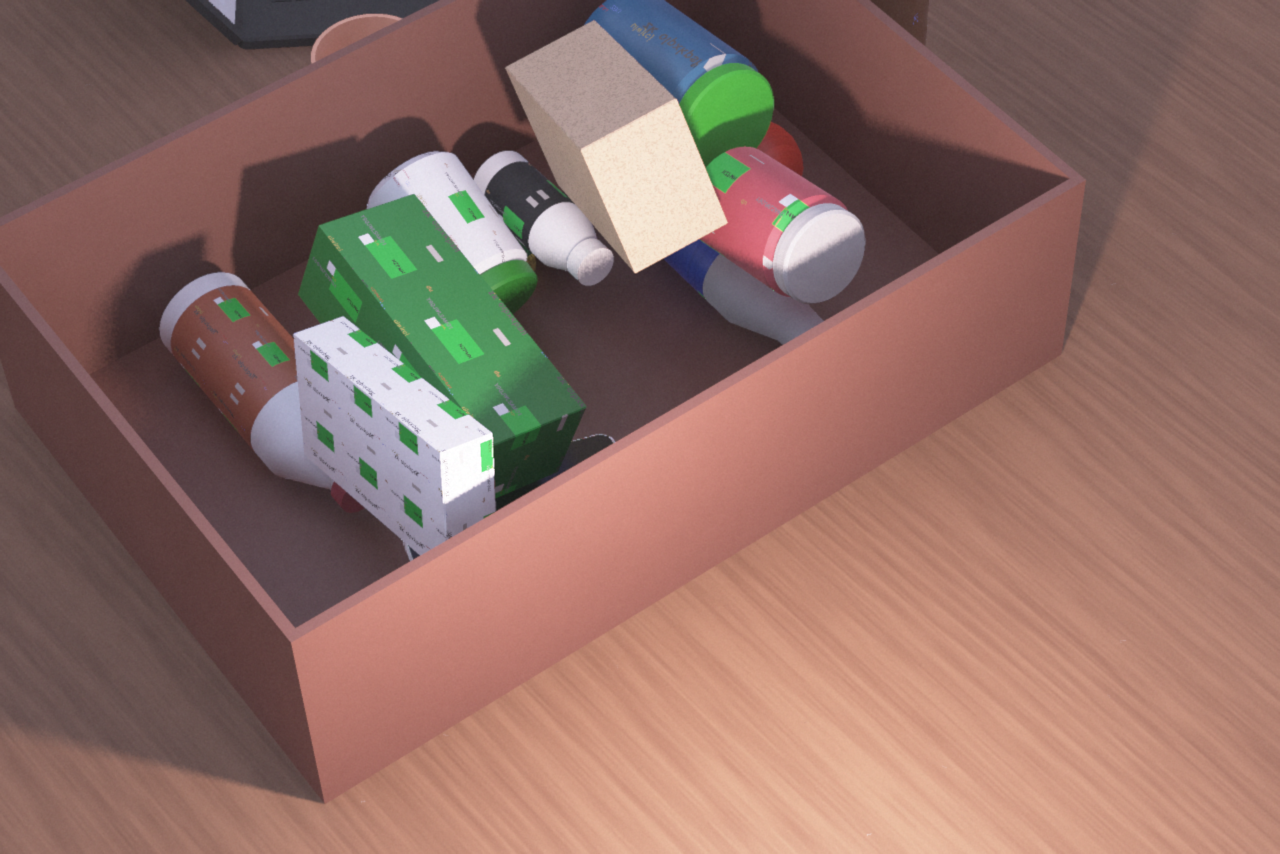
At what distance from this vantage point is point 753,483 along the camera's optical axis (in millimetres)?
1764

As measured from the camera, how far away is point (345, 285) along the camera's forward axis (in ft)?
5.907

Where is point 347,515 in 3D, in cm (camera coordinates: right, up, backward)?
(-19.3, -5.9, -183.1)

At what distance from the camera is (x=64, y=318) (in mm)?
1866

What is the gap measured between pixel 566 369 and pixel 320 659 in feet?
1.268

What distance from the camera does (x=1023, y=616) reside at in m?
1.769

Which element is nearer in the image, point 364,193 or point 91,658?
point 91,658

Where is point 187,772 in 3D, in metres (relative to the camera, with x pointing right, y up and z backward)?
(-0.279, -0.213, -1.709)

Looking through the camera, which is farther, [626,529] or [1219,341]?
[1219,341]

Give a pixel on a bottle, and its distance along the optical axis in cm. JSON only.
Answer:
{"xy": [543, 217], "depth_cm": 190.5}

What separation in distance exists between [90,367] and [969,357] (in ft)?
1.978

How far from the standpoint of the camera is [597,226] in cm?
184.7

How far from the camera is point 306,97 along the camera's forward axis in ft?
6.151

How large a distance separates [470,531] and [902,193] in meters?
0.514

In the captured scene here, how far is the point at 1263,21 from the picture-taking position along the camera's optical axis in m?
2.122

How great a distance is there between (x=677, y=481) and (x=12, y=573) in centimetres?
45.0

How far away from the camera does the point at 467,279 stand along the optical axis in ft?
5.940

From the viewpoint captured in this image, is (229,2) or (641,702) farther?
(229,2)
